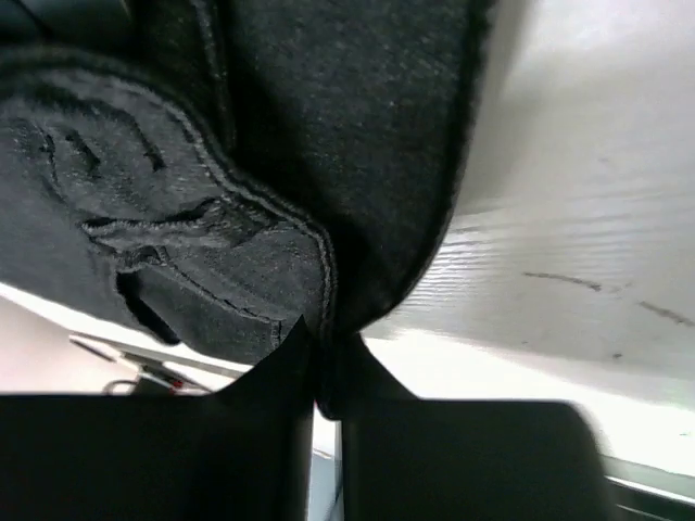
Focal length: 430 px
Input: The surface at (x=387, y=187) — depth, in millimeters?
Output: roughly 79 mm
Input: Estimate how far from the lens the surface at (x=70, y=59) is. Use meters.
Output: roughly 0.074 m
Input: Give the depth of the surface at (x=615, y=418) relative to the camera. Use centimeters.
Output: roughly 14.2 cm
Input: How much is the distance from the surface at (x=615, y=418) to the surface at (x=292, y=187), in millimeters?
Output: roughly 135 mm
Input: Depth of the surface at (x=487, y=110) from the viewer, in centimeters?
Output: roughly 6.0 cm
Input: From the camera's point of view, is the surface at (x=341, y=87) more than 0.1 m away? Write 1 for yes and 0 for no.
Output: 0
